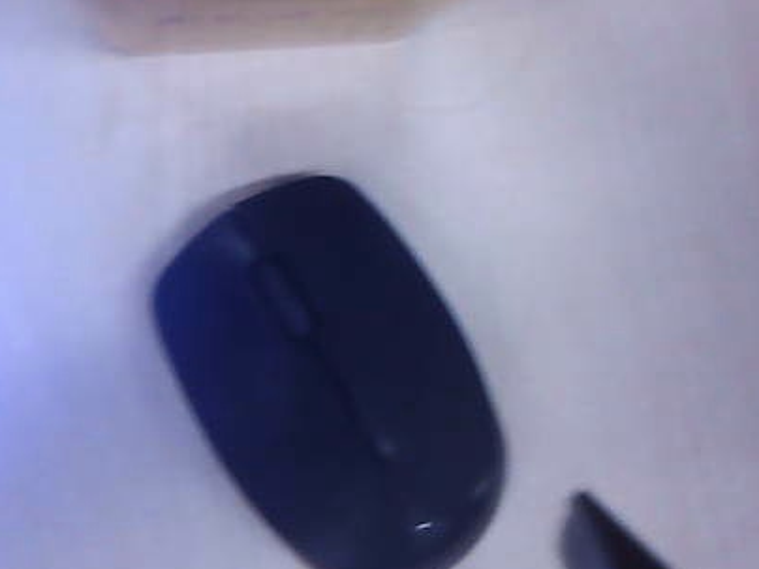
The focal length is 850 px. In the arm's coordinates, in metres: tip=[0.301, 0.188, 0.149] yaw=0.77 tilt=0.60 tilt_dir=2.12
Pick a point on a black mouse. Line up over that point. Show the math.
Black mouse: at (322, 359)
Going straight down, the gripper lands at: (207, 353)
Offset right in the picture: about 0.025 m
Offset up in the picture: about 0.000 m
Picture right, in the arm's axes = (cos(yaw), sin(yaw)) = (cos(0.77), sin(0.77)) = (0.718, 0.696)
Picture up, in the arm's axes = (-sin(yaw), cos(yaw)) = (-0.696, 0.718)
Move = offset right * picture right + offset up * picture up = 0.025 * (0.718, 0.696) + 0.000 * (-0.696, 0.718) = (0.018, 0.017) m
Goal = tip + move = (0.301, 0.188) + (0.018, 0.017) = (0.319, 0.205) m
Distance to move = sqrt(0.018^2 + 0.017^2) = 0.025 m
Lined up before moving (within 0.02 m)? 0.025 >= 0.02, so no
